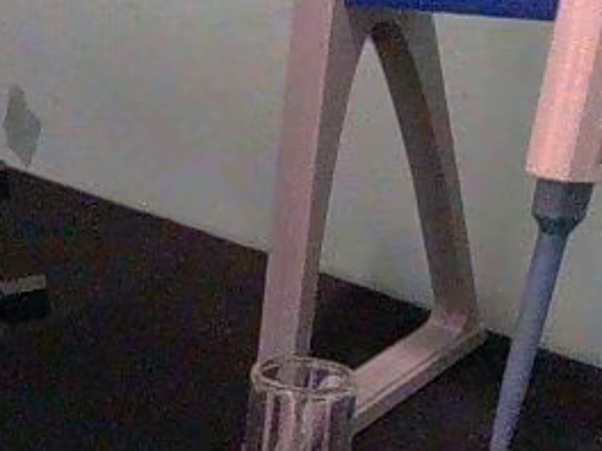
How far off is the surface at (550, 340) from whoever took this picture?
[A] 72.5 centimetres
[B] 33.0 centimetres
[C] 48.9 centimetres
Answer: C
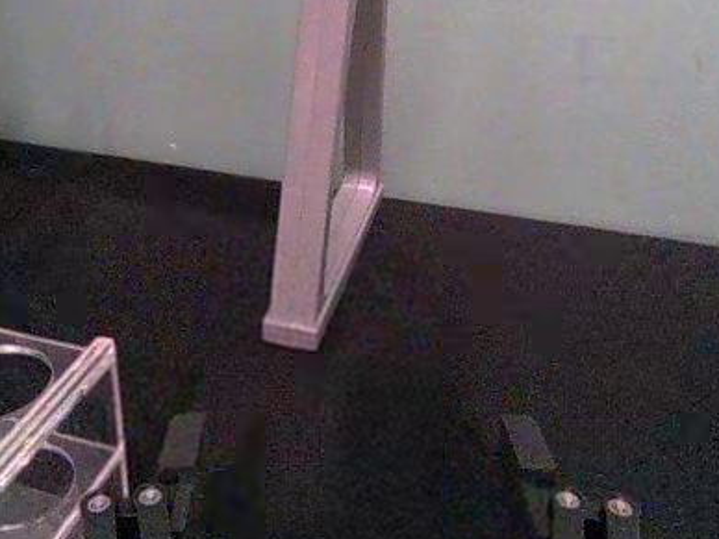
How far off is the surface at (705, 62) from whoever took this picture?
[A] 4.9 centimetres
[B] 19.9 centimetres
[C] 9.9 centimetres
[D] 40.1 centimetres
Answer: D
